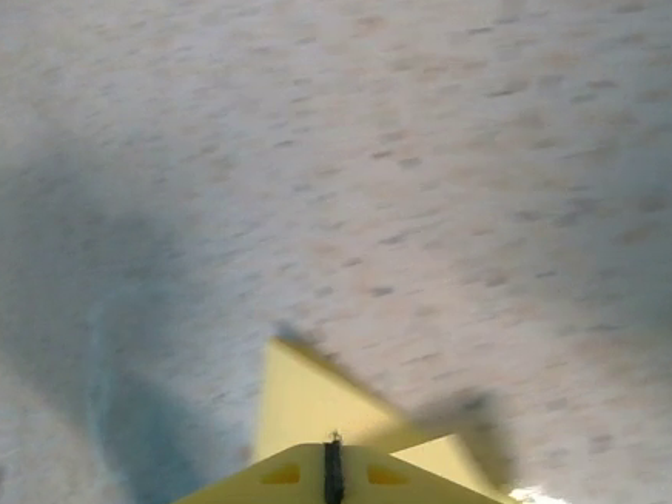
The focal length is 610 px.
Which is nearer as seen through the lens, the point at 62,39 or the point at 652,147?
the point at 652,147

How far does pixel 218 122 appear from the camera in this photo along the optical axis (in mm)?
188

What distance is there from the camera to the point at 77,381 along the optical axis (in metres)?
0.30

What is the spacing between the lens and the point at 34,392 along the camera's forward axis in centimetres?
35.0

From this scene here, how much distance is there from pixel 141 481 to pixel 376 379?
156 millimetres

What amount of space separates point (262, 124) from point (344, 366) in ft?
0.23

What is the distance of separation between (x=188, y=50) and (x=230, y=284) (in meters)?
0.08

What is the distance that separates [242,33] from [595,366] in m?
0.13

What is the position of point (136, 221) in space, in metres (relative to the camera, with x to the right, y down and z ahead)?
(-0.078, -0.012, 0.235)

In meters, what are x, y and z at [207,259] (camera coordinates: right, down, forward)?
(-0.043, 0.003, 0.200)

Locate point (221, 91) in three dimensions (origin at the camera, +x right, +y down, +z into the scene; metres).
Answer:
(-0.035, -0.049, 0.184)

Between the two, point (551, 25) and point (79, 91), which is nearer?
point (551, 25)

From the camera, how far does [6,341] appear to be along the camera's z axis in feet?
1.25

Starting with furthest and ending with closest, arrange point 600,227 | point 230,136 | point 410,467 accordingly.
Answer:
point 230,136, point 600,227, point 410,467

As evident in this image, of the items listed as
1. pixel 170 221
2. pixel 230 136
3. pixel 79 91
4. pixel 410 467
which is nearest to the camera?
pixel 410 467

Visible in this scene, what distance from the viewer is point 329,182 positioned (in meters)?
0.15

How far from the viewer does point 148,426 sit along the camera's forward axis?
9.63 inches

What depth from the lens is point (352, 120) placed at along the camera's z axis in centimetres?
14.7

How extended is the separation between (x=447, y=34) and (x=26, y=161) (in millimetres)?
273

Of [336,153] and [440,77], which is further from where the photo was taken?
[336,153]

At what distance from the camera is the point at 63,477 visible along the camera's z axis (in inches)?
12.92

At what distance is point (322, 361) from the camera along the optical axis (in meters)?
0.16

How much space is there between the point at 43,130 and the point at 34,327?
114 millimetres
